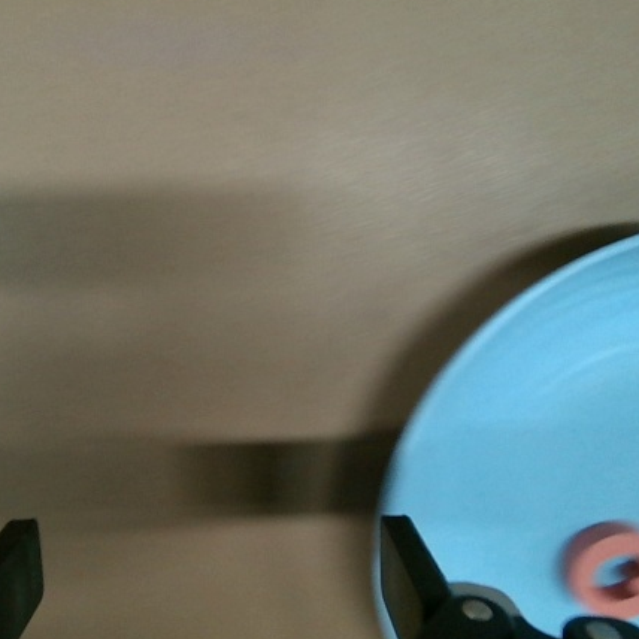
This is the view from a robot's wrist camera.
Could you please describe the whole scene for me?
A plain beige or tan surface fills most of the view, with soft dark shadows falling across it. At the lower right, a light blue plate is partly in view and has a pinkish-red ring-shaped item on it. Black gripper fingers reach in from the bottom edge, one at the left corner and another overlapping the plate.
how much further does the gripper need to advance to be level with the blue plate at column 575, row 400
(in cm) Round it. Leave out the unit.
3
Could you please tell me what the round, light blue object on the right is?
A plate or shallow dish
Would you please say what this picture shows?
A light blue plate holding a pinkish ring-shaped object sits on a plain tan surface, with dark gripper parts at the bottom edge.
